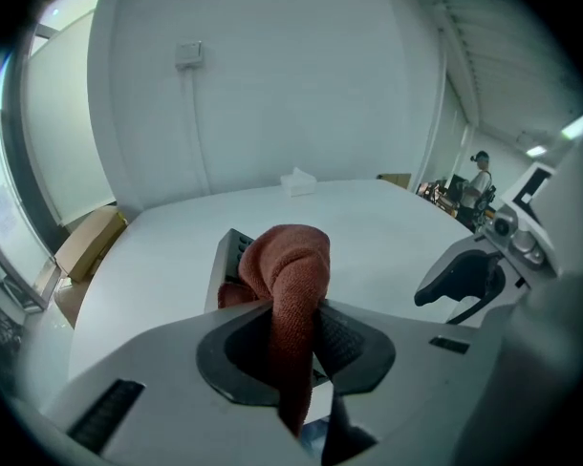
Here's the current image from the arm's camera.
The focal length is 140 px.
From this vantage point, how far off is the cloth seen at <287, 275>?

Around 3.7 inches.

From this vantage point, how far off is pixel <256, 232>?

Around 12.9 inches.

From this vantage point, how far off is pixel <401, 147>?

Around 33.4 inches.

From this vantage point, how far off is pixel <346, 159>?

Around 27.7 inches.

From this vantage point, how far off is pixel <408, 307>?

Around 7.2 inches.

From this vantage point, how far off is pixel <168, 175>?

Around 15.9 inches.

